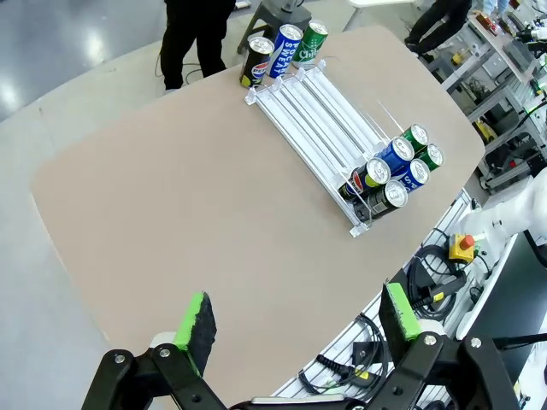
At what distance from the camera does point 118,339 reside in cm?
43.7

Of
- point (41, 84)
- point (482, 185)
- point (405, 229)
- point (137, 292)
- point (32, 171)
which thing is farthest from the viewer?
point (482, 185)

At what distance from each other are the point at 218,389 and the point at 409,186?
51.3 centimetres

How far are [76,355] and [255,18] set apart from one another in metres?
1.978

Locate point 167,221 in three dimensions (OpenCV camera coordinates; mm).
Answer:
(-186, 23, 523)

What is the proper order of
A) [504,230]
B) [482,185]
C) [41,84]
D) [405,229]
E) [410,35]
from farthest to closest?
1. [410,35]
2. [482,185]
3. [41,84]
4. [504,230]
5. [405,229]

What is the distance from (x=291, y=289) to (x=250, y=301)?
7.8cm

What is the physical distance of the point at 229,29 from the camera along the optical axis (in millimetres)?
1914

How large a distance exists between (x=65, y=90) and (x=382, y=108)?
169.7 centimetres

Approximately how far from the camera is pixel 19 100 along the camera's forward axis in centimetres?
131.0

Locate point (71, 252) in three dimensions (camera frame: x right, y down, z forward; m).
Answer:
(-0.351, 0.076, 0.455)

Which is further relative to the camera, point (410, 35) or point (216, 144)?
point (410, 35)

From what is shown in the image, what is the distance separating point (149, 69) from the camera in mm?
1626

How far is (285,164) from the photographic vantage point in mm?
626

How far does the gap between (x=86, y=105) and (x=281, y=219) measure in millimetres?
1477

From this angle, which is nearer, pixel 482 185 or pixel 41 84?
pixel 41 84

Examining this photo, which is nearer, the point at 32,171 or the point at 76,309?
the point at 76,309

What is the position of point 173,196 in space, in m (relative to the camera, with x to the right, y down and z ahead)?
(-0.181, -0.023, 0.540)

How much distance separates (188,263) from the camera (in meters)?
0.512

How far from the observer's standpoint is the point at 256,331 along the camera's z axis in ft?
1.669

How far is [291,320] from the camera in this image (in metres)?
0.532

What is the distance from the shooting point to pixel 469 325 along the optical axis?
745 millimetres

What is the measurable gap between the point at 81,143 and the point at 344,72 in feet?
2.215
